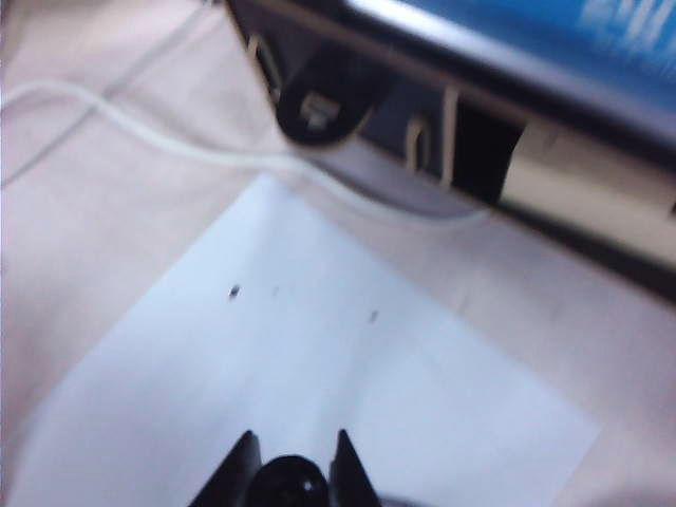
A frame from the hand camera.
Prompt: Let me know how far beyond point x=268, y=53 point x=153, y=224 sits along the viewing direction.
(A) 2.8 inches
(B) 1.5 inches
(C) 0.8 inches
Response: A

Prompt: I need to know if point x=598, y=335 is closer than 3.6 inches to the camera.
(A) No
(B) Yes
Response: A

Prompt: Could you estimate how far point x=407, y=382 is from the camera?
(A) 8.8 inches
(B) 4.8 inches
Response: A

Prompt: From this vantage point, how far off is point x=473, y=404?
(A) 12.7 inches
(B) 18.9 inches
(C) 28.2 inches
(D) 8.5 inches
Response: D

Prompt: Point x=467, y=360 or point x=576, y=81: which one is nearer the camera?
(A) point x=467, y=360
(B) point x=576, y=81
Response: B

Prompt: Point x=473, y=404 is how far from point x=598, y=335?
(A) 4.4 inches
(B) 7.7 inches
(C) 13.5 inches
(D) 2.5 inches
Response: D

